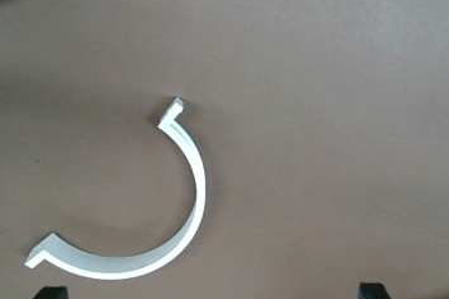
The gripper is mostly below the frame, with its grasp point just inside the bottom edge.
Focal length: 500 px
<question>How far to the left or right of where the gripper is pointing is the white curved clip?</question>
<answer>Around 0.136 metres left.</answer>
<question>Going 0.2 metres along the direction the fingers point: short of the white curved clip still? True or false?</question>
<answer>true</answer>
